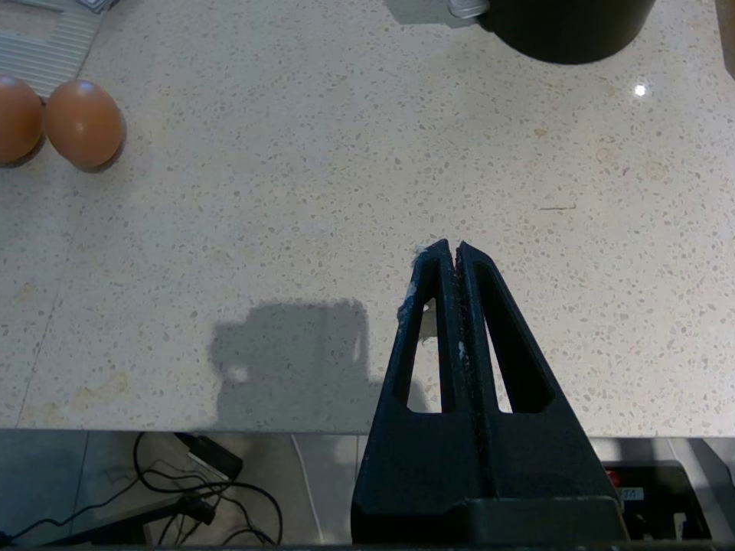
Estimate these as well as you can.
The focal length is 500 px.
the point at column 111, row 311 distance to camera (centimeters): 34
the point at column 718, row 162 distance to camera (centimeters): 34
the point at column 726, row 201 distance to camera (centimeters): 33
